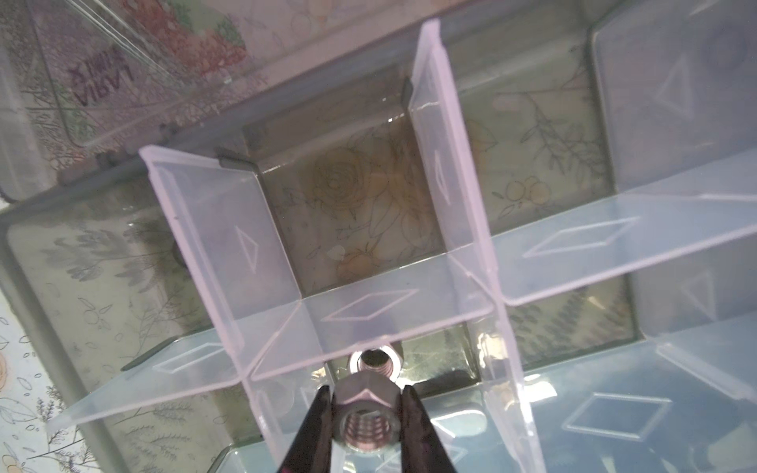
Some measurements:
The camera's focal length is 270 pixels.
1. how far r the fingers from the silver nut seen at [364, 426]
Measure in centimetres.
1.0
